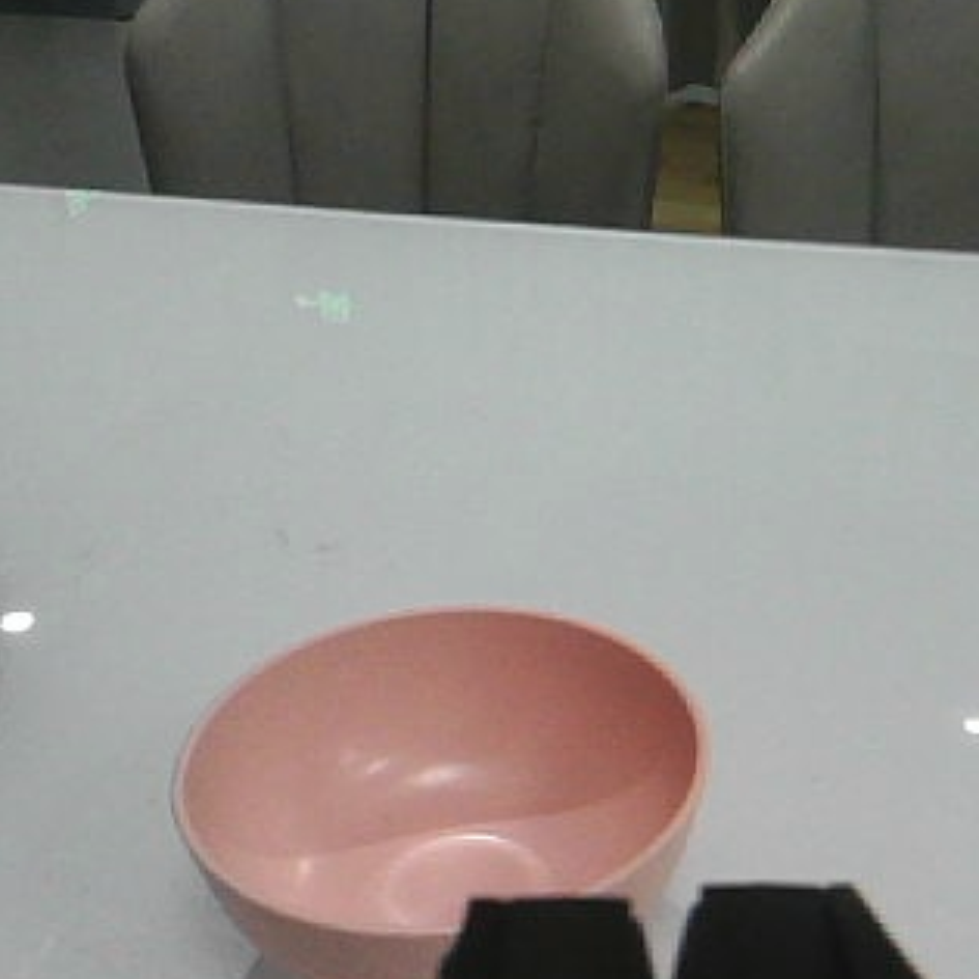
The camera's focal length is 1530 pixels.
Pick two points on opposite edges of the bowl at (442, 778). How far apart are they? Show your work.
Real span ≈ 13.2 cm
Edge pixels: (213, 890), (685, 689)
Span in pixels = √((685 − 213)² + (890 − 689)²) = 513 px
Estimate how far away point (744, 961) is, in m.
0.106
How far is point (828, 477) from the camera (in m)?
0.640
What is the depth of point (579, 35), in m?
1.268
